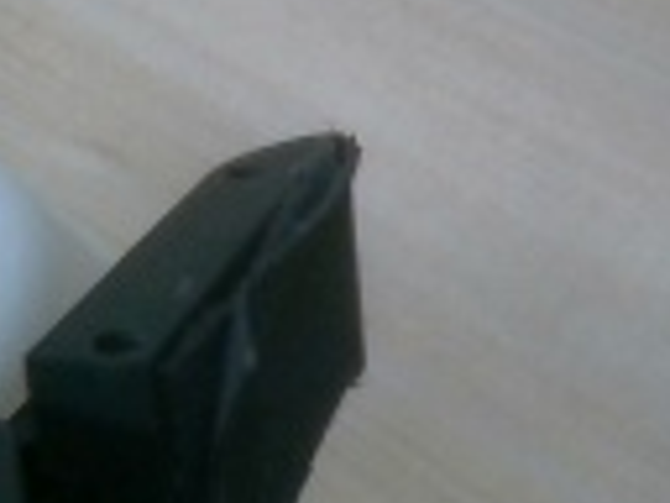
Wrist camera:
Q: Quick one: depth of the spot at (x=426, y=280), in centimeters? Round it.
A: 15 cm.
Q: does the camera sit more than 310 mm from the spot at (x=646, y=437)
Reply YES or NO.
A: NO.
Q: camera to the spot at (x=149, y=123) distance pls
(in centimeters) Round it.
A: 17 cm.
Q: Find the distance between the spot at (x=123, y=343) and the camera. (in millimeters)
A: 71 mm.
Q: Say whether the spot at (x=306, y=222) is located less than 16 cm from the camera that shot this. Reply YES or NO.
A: YES.
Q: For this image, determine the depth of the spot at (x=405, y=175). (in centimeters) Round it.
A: 16 cm.
